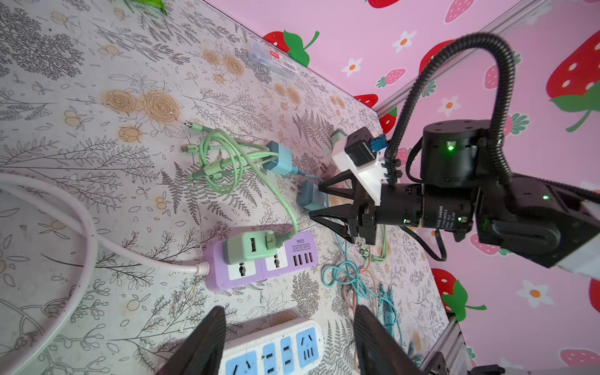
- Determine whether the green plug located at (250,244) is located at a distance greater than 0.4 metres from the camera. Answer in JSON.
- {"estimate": false}
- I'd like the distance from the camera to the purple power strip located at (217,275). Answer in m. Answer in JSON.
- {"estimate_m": 0.220}
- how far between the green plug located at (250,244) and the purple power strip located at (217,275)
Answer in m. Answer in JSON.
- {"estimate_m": 0.053}
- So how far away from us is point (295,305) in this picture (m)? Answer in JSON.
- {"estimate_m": 0.306}
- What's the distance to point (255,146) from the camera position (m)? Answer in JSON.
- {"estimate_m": 0.341}
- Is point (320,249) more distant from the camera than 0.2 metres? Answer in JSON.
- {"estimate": true}
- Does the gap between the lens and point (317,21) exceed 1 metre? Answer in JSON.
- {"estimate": false}
